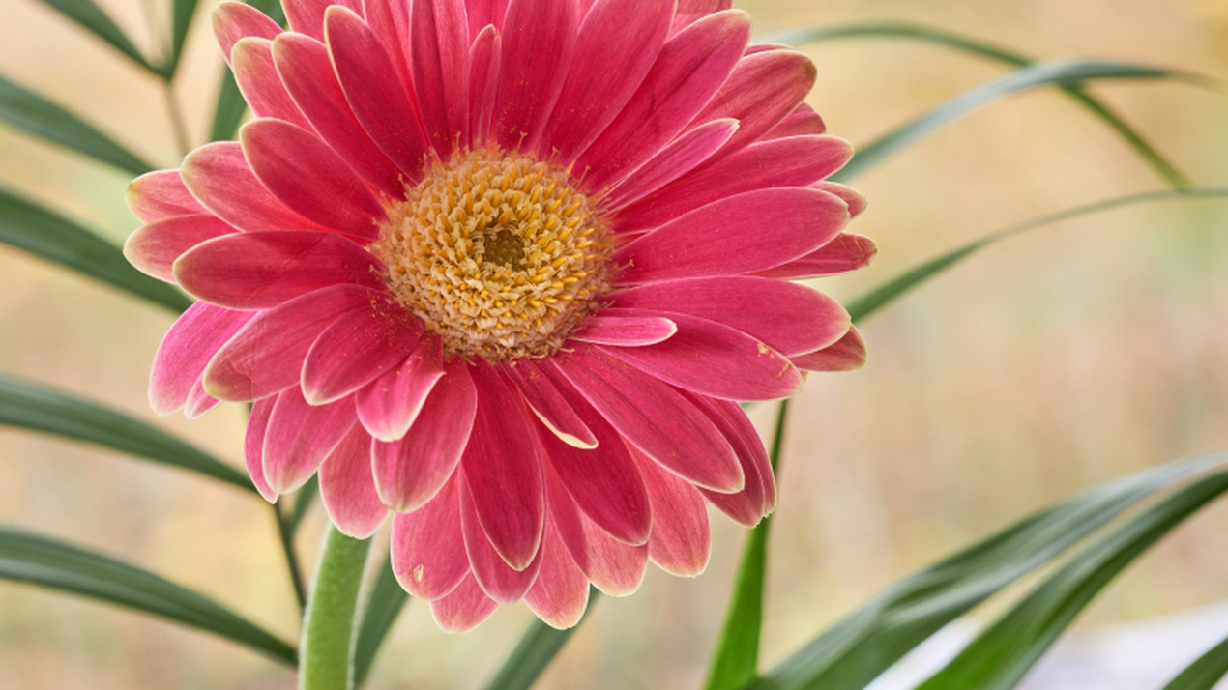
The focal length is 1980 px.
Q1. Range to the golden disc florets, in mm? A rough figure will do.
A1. 236

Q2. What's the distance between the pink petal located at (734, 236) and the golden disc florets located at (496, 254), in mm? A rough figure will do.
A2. 28

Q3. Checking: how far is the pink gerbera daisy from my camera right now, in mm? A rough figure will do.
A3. 235

